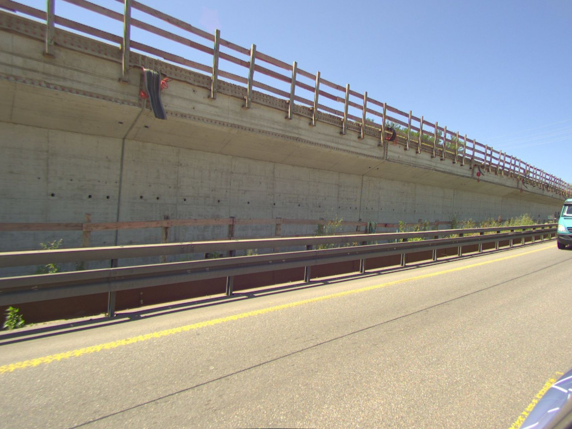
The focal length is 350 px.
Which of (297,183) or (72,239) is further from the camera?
(297,183)

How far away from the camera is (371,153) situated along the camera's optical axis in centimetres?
1416

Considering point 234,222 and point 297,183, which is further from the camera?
point 297,183

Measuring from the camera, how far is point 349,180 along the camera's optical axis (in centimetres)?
1487

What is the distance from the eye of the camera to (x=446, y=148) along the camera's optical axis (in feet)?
60.3

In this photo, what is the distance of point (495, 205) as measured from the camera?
27.8 metres

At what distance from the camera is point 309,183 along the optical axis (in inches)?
521

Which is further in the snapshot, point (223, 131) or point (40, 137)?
point (223, 131)

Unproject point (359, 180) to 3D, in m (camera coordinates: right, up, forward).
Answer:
(3.16, 1.41, 15.34)

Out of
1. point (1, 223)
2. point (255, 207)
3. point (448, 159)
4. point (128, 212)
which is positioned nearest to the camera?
point (1, 223)

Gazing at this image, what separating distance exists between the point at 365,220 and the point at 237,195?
691 centimetres

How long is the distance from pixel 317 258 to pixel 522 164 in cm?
2759

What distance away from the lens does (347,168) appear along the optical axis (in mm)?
14485

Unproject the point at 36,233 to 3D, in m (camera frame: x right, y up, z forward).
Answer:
(-5.39, -0.40, 7.54)

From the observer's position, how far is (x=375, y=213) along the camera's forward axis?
16307mm

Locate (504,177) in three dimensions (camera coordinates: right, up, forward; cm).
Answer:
(1566, 258, 2576)

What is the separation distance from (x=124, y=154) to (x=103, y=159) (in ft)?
1.64

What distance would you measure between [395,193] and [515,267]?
7.87 m

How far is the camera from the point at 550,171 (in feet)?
116

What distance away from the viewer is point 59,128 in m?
7.70

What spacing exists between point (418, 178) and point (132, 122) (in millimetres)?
14592

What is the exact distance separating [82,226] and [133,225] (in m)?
0.97

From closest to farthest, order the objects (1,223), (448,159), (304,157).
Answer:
(1,223) → (304,157) → (448,159)
